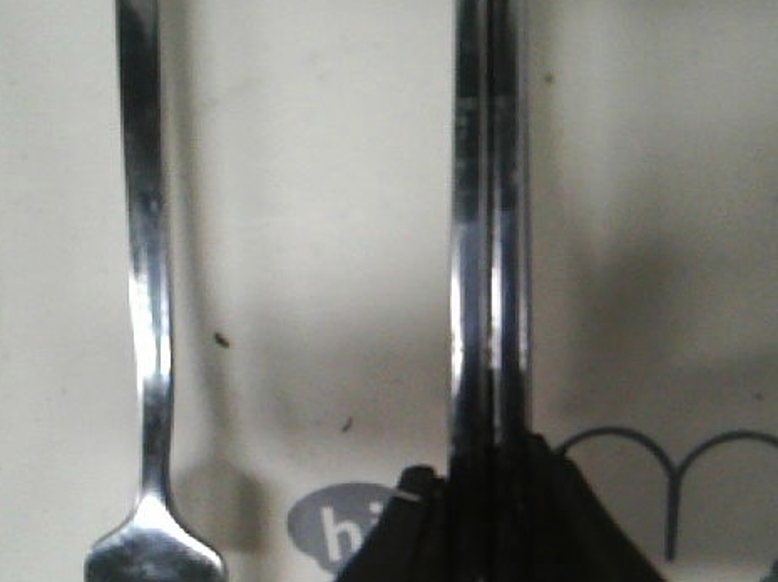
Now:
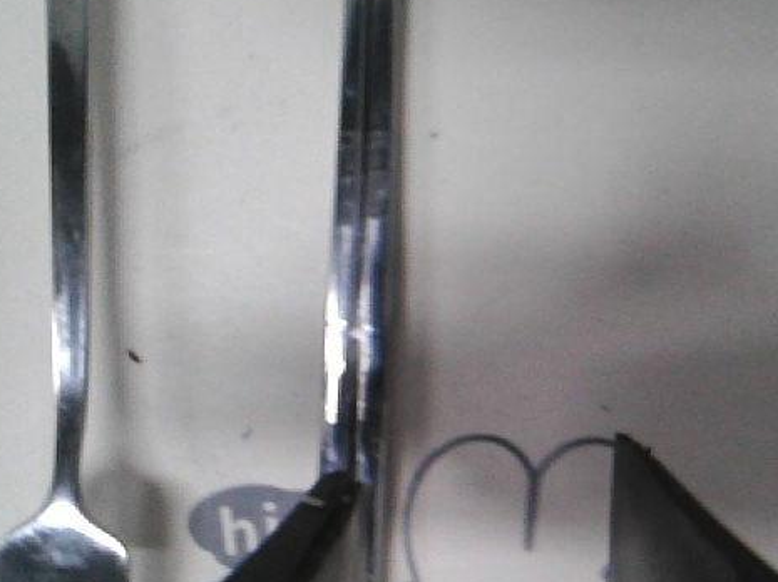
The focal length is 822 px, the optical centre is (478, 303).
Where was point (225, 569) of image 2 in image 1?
[329, 575]
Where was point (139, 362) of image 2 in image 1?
[227, 346]
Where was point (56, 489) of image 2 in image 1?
[144, 492]
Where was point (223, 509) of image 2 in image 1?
[325, 509]
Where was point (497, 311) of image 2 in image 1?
[632, 285]
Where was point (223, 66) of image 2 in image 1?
[310, 5]
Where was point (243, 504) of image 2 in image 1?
[346, 504]
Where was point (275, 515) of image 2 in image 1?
[380, 516]
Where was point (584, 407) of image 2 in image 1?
[736, 395]
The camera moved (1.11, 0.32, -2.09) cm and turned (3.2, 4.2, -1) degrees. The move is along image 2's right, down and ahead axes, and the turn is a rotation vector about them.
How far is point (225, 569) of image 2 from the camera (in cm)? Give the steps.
Same point in image 1: (329, 575)
Lens distortion: small
With the camera's turn undone = (329, 575) rotated by (-3.2, -4.2, 1) degrees = (257, 629)
Disparity in y = 629 - 569 = 60 px
Pixels from centre = 629 - 303 = 326 px
Depth = (focal length * move down - pixels from centre * move ahead) / disparity = (822 * 0.32 - 326 * (-2.09)) / 60 = (263.04 - (-681.34)) / 60 = 944.38 / 60 = 15.7 cm
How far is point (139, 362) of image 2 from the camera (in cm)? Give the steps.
Same point in image 1: (227, 346)
Lens distortion: small
With the camera's turn undone = (227, 346) rotated by (-3.2, -4.2, 1) degrees = (157, 389)
Disparity in y = 389 - 362 = 27 px
Pixels from centre = 389 - 303 = 86 px
Depth = (focal length * move down - pixels from centre * move ahead) / disparity = (822 * 0.32 - 86 * (-2.09)) / 27 = (263.04 - (-179.74)) / 27 = 442.78 / 27 = 16.4 cm
